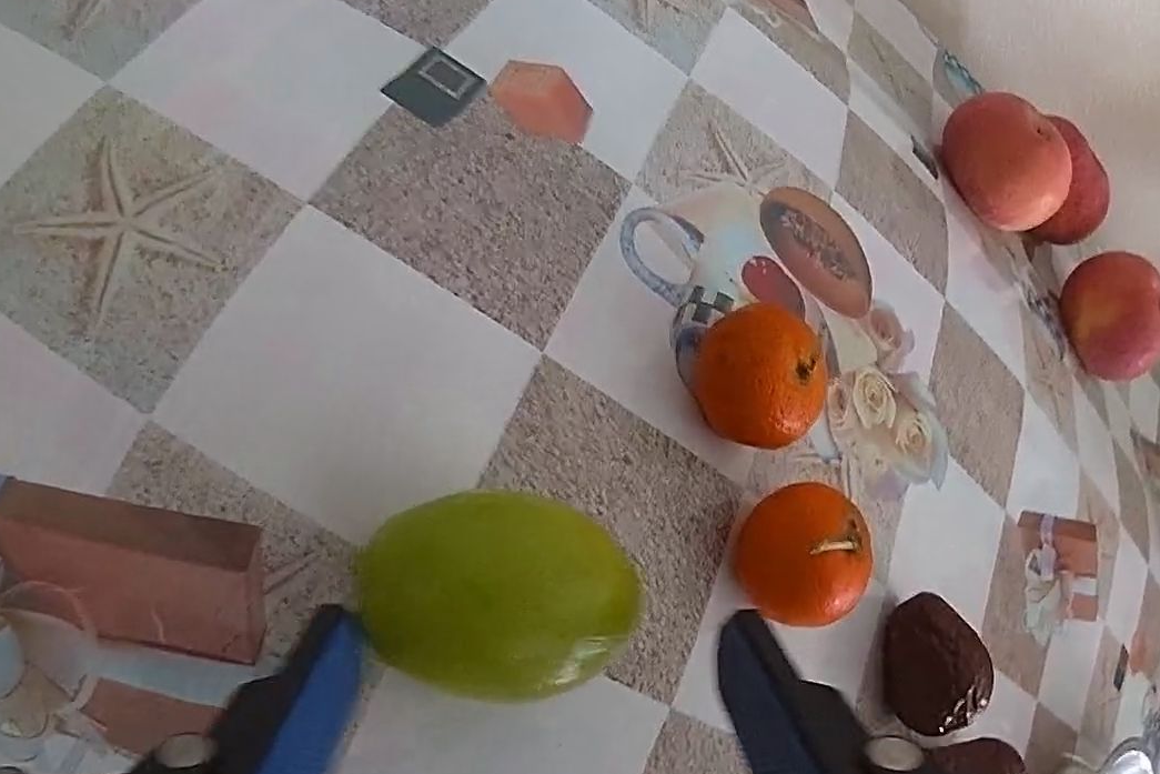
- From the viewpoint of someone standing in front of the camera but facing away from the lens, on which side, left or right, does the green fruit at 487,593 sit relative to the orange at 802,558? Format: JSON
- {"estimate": "left"}
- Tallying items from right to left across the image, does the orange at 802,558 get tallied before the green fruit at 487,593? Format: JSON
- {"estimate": "yes"}
